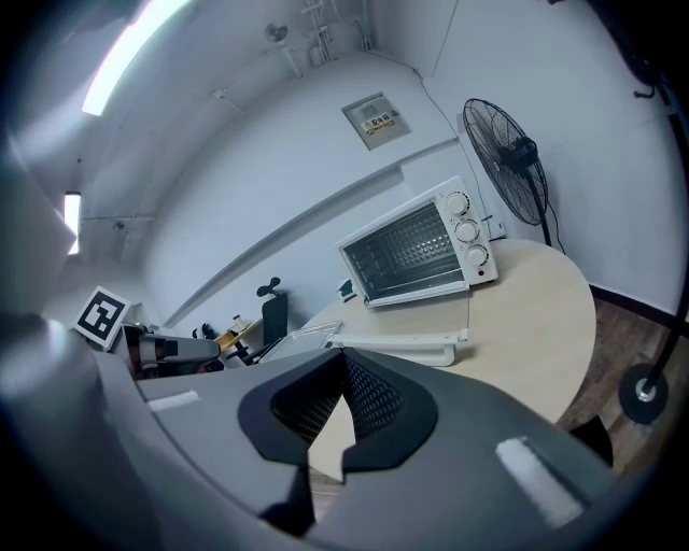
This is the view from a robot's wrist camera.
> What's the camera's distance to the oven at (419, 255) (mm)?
601 mm.
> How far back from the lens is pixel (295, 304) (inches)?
66.8 in.
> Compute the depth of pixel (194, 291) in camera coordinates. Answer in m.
1.718 m.
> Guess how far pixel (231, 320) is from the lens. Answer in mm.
1889 mm.
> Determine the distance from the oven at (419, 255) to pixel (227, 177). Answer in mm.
1977 mm.
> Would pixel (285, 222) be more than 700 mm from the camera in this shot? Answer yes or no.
Yes.
